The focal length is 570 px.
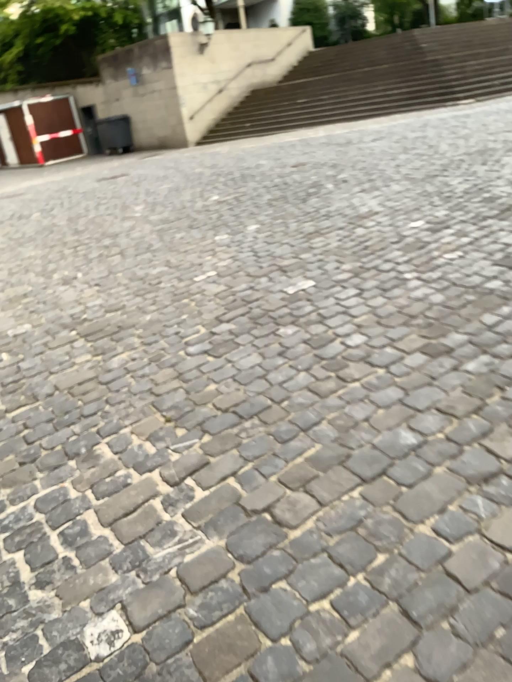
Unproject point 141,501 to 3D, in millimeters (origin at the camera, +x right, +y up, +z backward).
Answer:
(-439, -615, -2182)

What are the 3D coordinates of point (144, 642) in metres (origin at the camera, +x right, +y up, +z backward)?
(-0.32, -0.85, -1.62)

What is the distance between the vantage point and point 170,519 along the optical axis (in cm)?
205

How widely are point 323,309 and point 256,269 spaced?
111 centimetres

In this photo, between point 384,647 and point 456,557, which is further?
point 456,557

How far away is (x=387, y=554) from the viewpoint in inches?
68.1

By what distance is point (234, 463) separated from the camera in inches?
89.3

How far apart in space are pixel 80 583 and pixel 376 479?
105cm

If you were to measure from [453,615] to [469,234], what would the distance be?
322 centimetres

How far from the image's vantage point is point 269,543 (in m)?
1.85

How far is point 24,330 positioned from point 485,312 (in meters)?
3.02

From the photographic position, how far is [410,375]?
8.55ft

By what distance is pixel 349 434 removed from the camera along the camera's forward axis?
2.31 metres

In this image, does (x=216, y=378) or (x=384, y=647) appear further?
(x=216, y=378)

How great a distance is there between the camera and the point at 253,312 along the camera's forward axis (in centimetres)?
363

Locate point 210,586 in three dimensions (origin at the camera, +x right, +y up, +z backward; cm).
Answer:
(-14, -75, -174)

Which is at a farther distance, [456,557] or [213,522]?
[213,522]

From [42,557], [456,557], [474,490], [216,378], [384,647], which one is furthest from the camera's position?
[216,378]

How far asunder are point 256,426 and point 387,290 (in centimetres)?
151

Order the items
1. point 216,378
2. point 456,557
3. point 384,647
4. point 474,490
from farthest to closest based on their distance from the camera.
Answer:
point 216,378 > point 474,490 > point 456,557 > point 384,647

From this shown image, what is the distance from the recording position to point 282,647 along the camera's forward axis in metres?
1.52

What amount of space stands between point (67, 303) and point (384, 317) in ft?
8.42

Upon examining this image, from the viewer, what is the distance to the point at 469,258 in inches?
148
